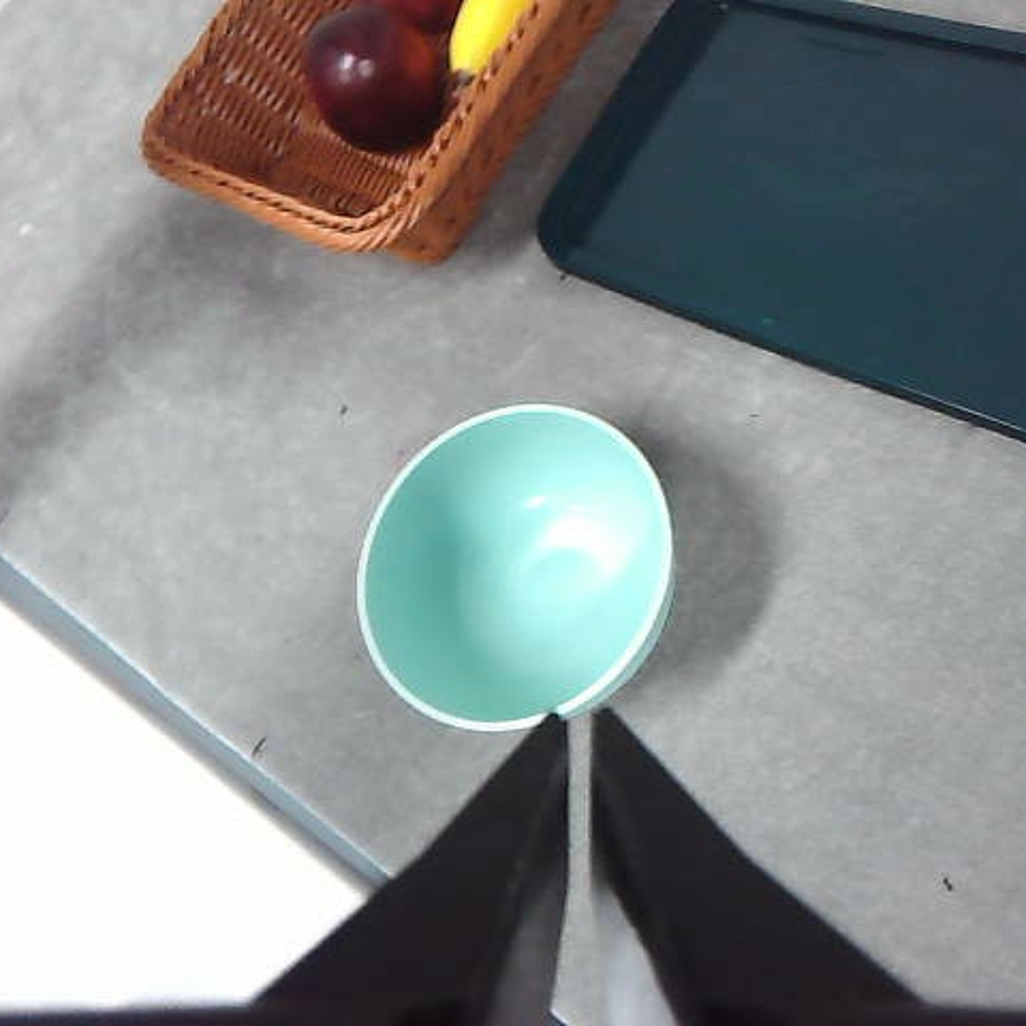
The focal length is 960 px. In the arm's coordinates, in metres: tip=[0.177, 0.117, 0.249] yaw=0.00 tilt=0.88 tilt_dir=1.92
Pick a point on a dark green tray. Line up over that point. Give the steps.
Dark green tray: pixel (900, 204)
Where the gripper would land: (841, 883)
Offset right in the picture ≈ 0.051 m
Offset up in the picture ≈ 0.254 m
Picture right, in the arm's axes = (cos(yaw), sin(yaw)) = (cos(0.00), sin(0.00)) = (1.000, 0.000)
Picture up, in the arm's axes = (-sin(yaw), cos(yaw)) = (0.000, 1.000)
Move = offset right · picture right + offset up · picture up = 0.051 · (1.000, 0.000) + 0.254 · (0.000, 1.000) = (0.051, 0.254) m
Goal = tip + move = (0.177, 0.117) + (0.051, 0.254) = (0.228, 0.371) m
Length of the move = √(0.051² + 0.254²) = 0.259 m
Lined up to begin with (within 0.02 m)? 0.259 ≥ 0.02, so no
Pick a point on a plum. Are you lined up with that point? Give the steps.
Plum: pixel (377, 71)
Where the gripper would land: (841, 883)
Offset right in the picture ≈ -0.166 m
Offset up in the picture ≈ 0.352 m
Picture right, in the arm's axes = (cos(yaw), sin(yaw)) = (cos(0.00), sin(0.00)) = (1.000, 0.000)
Picture up, in the arm's axes = (-sin(yaw), cos(yaw)) = (0.000, 1.000)
Move = offset right · picture right + offset up · picture up = -0.166 · (1.000, 0.000) + 0.352 · (0.000, 1.000) = (-0.166, 0.352) m
Goal = tip + move = (0.177, 0.117) + (-0.166, 0.352) = (0.011, 0.469) m
Length of the move = √((-0.166)² + 0.352²) = 0.389 m
Lined up (within 0.02 m)? 0.389 ≥ 0.02, so no
